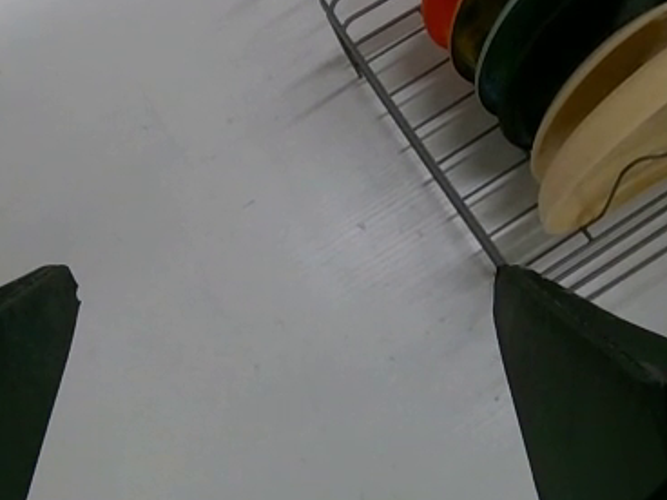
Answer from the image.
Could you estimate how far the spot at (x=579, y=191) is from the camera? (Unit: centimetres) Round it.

about 38 centimetres

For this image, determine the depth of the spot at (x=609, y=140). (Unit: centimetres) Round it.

about 34 centimetres

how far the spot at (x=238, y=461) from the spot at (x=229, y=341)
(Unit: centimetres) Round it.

about 8 centimetres

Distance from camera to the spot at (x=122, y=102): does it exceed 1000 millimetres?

no

